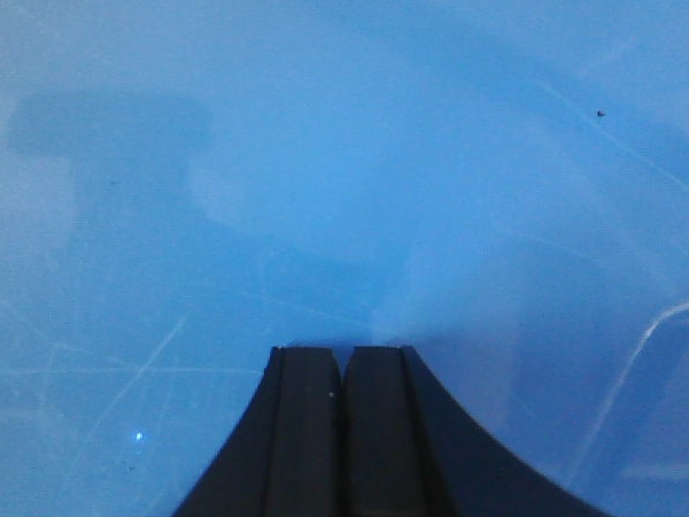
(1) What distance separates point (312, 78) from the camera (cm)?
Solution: 11.6 cm
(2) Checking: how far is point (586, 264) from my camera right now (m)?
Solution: 0.125 m
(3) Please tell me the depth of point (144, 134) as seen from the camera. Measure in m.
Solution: 0.115 m
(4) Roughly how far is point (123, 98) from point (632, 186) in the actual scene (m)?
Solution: 0.108 m
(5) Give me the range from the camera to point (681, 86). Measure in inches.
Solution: 4.7 in
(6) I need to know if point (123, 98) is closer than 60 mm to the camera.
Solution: No
